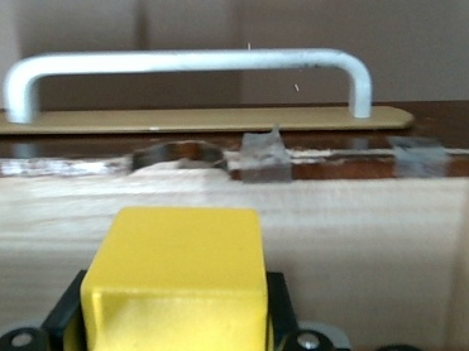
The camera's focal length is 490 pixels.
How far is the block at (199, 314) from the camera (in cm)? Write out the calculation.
Real size ≈ 4.9 cm
Edge pixels: (84, 314), (268, 314)
Size in the image = 268 − 84 = 184 px
Depth = focal length × real size / size in the image = 490 × 4.9 / 184 = 13.0 cm
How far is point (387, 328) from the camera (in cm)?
31.1
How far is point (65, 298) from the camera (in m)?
0.137
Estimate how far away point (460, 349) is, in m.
0.289
